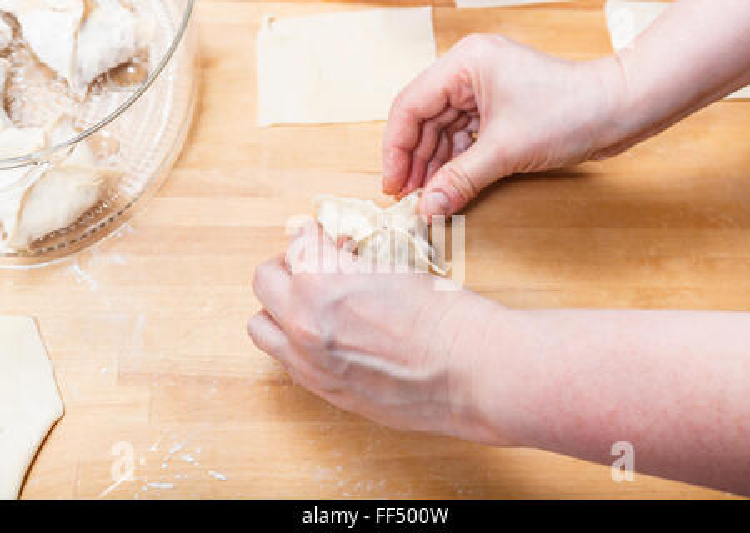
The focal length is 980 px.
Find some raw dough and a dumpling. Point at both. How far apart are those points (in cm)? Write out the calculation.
Raw dough: pixel (340, 64), depth ≈ 46.6 cm
Dumpling: pixel (382, 230), depth ≈ 41.2 cm
Gap in the image plane ≈ 8.4 cm
Depth gap = 46.6 - 41.2 = 5.4 cm
Distance = √(gap in the image plane² + depth gap²) = √(8.4² + 5.4²) = 10.0 cm
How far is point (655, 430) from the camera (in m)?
0.320
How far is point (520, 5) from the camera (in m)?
0.489
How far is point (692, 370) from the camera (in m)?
0.318
